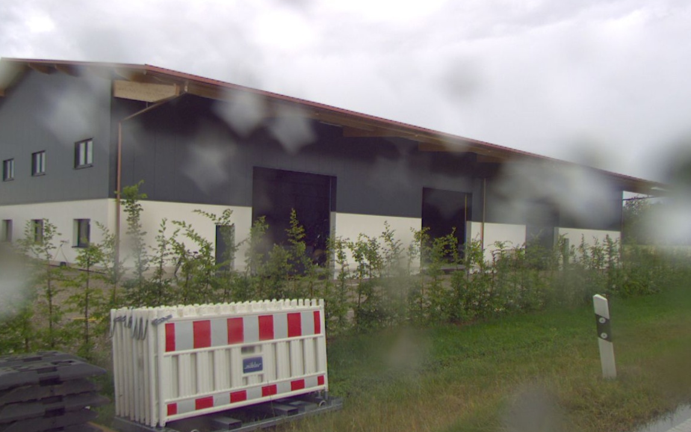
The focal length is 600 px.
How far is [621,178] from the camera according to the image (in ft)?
191

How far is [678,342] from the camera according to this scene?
9.51m

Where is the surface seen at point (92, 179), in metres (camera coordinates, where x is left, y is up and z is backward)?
(10.76, 1.51, -24.51)

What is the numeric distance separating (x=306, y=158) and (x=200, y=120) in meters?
6.78

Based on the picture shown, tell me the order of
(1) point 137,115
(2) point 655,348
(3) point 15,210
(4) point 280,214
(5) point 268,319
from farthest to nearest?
1. (4) point 280,214
2. (3) point 15,210
3. (1) point 137,115
4. (2) point 655,348
5. (5) point 268,319

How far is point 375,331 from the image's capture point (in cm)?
1050

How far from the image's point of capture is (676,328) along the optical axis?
12.5 m

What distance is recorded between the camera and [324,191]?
209ft

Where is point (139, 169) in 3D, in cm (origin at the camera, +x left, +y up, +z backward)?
(867, 190, -2453)

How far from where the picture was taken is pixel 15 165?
31.6 meters

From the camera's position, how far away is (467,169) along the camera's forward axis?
4307 centimetres

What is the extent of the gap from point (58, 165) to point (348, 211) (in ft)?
51.0

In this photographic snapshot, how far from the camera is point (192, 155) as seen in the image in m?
26.5

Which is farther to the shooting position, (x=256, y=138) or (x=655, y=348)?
(x=256, y=138)

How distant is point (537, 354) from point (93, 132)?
21.2 meters

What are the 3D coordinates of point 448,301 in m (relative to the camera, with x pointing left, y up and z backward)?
(-1.99, -1.62, -12.01)

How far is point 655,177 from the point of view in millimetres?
54984

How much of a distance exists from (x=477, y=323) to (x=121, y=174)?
1711 cm

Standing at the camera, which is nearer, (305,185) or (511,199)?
(511,199)

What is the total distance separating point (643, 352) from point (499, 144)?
2790 centimetres

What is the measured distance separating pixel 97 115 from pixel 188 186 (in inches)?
189

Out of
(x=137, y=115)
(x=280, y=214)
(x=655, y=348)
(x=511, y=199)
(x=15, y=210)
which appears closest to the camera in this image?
(x=655, y=348)

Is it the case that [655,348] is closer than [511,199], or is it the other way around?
[655,348]
